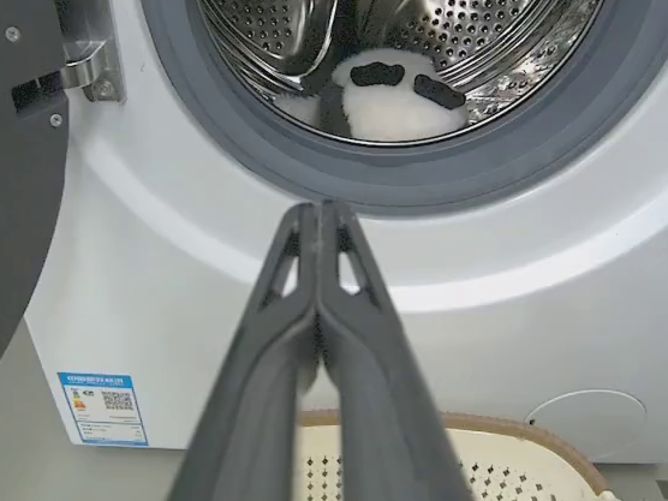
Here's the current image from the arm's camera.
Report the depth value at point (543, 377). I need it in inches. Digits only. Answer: 20.9
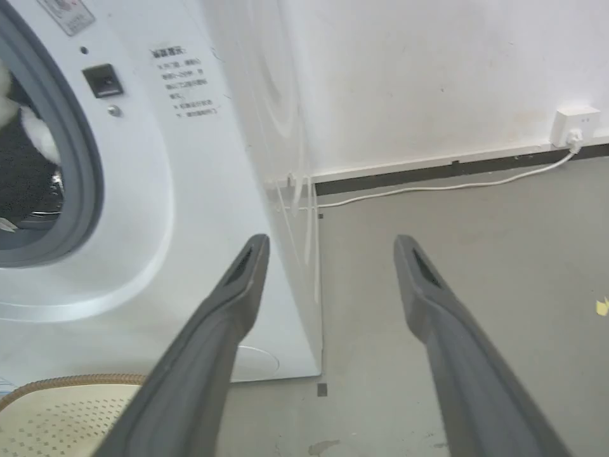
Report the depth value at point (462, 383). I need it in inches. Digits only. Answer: 2.4
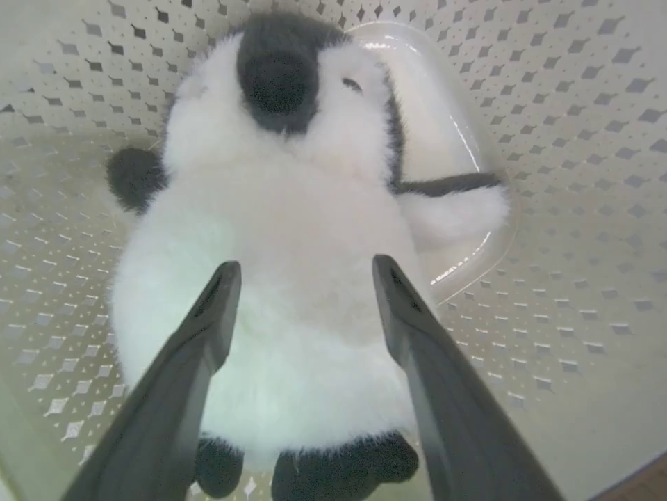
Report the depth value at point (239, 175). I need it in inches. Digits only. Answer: 5.2
